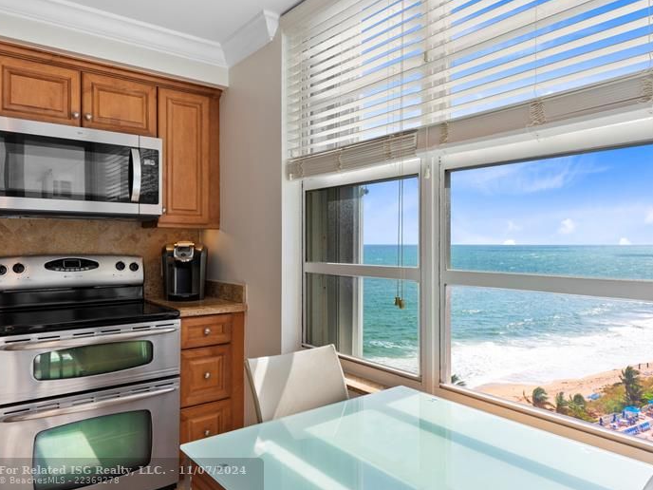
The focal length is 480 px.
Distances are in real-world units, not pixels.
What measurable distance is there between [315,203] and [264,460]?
1.44m

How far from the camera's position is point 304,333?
2461mm

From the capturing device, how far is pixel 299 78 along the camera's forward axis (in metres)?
2.35

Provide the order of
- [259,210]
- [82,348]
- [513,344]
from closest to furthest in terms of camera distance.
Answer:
[513,344]
[82,348]
[259,210]

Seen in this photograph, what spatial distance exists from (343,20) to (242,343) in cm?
174

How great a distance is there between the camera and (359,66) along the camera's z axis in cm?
202

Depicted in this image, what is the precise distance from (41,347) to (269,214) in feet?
3.85

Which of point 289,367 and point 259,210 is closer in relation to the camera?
point 289,367

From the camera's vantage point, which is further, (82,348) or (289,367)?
(82,348)

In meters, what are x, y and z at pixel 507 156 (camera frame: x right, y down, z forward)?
(0.62, -0.30, 1.63)

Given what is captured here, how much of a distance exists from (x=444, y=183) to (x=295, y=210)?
0.85 m

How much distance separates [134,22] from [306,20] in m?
0.93

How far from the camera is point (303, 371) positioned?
1743mm

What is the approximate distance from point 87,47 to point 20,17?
30 centimetres

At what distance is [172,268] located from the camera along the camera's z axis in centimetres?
277

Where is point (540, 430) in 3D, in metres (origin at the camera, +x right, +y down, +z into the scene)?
(0.61, 0.53, 1.36)

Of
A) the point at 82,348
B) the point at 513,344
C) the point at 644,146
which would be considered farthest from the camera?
the point at 82,348

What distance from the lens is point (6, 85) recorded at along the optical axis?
7.37 feet

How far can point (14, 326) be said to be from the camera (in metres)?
1.95

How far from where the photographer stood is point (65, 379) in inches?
81.6

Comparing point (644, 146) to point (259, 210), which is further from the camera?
point (259, 210)

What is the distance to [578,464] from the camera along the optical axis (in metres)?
1.14

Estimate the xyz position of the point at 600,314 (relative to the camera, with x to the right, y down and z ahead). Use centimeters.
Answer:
(81, 21, 140)
